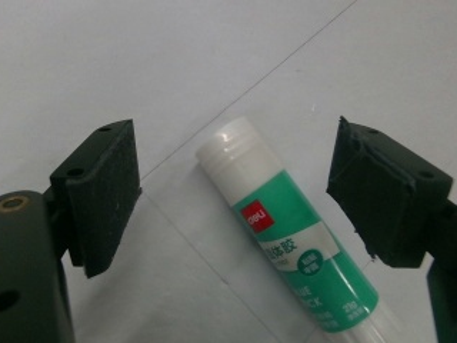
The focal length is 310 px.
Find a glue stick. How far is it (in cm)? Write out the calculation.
Position in the image: (329, 283)
Opposite edges: (271, 262), (324, 223)
Apparent size = sqrt((324 - 271)**2 + (262 - 223)**2) = 66 px
Actual size ~ 2.4 cm
Depth = focal length * actual size / apparent size = 310 * 2.4 / 66 = 11.3 cm
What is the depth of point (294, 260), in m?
0.107
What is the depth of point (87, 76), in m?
0.136
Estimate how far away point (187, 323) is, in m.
0.118
